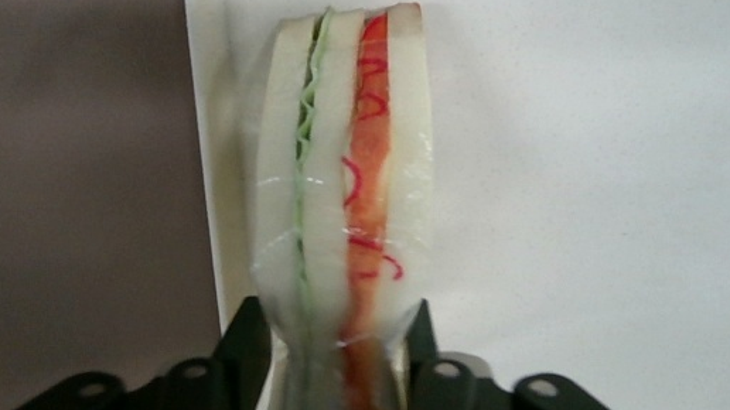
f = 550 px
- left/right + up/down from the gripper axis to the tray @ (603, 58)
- right: 9.5 cm, then up: 7.8 cm
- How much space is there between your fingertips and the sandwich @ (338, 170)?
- approx. 5.5 cm
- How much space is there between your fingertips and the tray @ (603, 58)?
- approx. 13.3 cm
